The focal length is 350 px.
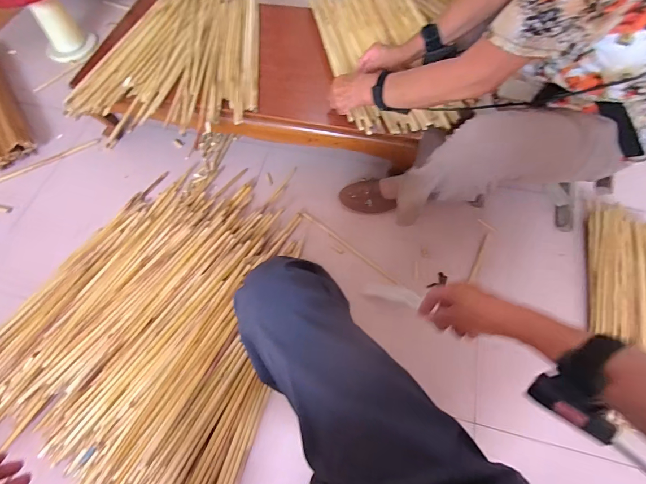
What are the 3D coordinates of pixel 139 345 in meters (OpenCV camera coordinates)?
(-0.377, 0.212, 0.678)

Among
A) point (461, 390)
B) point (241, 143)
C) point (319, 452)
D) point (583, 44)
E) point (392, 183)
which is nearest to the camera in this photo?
point (319, 452)

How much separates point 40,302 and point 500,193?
1.137m

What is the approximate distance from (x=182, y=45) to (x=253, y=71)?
7.52 inches

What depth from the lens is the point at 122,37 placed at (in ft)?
2.810

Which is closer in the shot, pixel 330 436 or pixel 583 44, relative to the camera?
pixel 330 436

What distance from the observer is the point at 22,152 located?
86.9 centimetres

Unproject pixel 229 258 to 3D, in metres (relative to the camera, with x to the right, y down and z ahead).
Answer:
(-0.213, 0.037, 0.764)

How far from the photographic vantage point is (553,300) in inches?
31.52

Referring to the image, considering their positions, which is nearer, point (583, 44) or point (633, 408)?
point (633, 408)

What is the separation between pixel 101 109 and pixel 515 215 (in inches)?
39.96

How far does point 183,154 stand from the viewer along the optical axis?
94.3 cm

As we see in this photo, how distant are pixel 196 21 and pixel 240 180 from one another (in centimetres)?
41.7

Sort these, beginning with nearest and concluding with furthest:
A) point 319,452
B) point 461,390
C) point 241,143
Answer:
point 319,452
point 461,390
point 241,143

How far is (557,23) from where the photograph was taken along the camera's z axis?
48.1cm

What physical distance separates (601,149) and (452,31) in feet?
1.190

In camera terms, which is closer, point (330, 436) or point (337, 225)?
point (330, 436)

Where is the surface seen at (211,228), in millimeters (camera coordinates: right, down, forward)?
(-271, -32, 814)

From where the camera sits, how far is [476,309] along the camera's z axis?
0.403 meters

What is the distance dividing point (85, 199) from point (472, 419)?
1.162 metres

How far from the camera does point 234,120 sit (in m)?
0.758

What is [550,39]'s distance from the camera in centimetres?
49.7

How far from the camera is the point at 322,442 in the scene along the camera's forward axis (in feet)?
1.136
